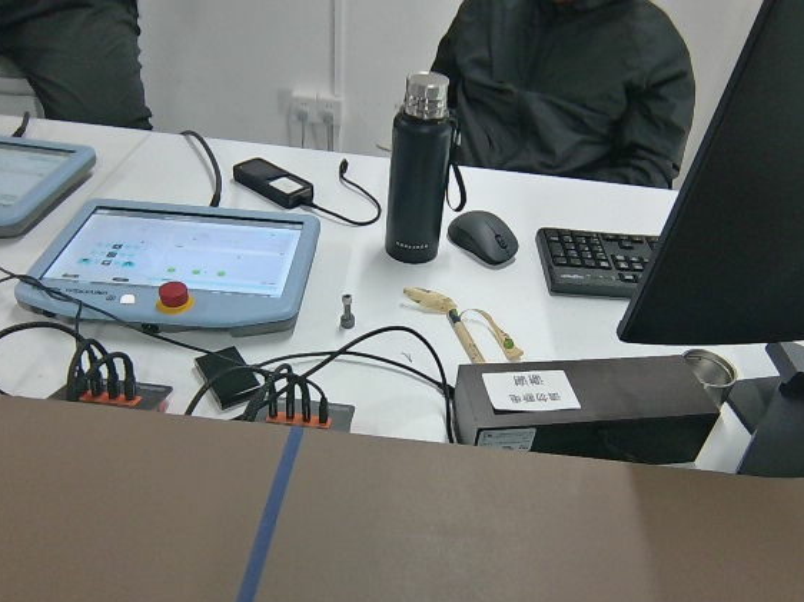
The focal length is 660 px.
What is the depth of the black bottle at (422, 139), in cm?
79.2
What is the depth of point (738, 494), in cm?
47.5
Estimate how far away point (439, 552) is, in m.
0.418
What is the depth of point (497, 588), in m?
0.403
